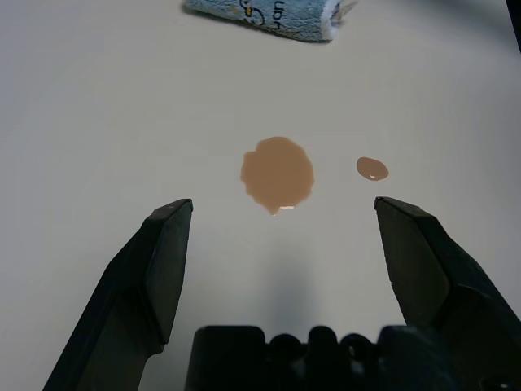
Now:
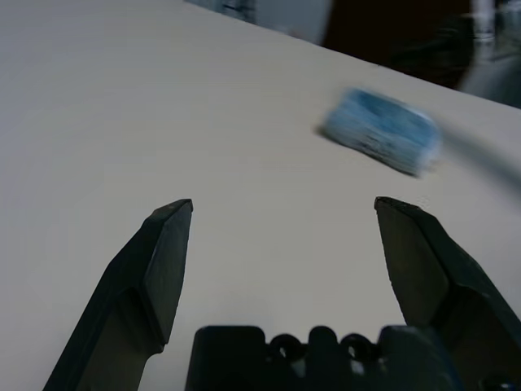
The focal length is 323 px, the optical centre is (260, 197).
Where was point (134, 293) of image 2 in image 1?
on the gripper
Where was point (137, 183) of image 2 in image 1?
[6, 111]
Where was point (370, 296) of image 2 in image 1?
[316, 171]
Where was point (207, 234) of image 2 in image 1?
[112, 151]
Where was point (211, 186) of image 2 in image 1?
[104, 90]
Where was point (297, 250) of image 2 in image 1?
[224, 141]
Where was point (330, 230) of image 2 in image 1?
[260, 107]
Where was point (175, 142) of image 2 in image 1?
[44, 43]
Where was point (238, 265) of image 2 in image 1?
[157, 178]
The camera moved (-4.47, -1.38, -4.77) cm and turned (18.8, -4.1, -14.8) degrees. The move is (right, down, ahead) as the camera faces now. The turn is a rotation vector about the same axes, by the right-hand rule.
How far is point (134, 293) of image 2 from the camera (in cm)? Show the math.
Match in image 1: it moves with the camera, so can't triangulate
Depth by eye ≈ 7.5 cm
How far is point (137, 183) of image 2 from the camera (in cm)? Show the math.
Match in image 1: (6, 111)
Lens distortion: small
Without the rotation = (6, 111) rotated by (-18.8, 4.1, 14.8) degrees = (68, 167)
Parallax in x = 68 - 137 = -69 px
Pixels from centre = 68 - 260 = -192 px
Depth = (focal length * move right - pixels from centre * move ahead) / parallax = (323 * (-4.47) - (-192) * (-4.77)) / (-69) = (-1443.81 - 915.84) / (-69) = -2359.65 / (-69) = 34.2 cm
